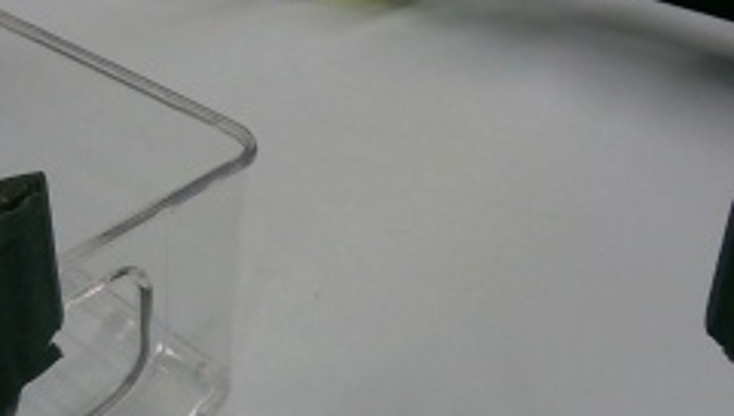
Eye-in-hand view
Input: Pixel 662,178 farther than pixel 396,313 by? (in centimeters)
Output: 10.7 cm
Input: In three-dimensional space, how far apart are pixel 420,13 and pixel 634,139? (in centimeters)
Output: 17.9 cm
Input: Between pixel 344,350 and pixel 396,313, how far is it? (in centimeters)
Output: 2.5 cm
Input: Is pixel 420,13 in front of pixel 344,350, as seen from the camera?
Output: nope
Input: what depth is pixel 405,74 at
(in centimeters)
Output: 37.7 cm
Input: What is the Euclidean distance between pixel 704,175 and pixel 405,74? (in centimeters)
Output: 16.1 cm
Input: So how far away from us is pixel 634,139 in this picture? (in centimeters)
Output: 35.7 cm
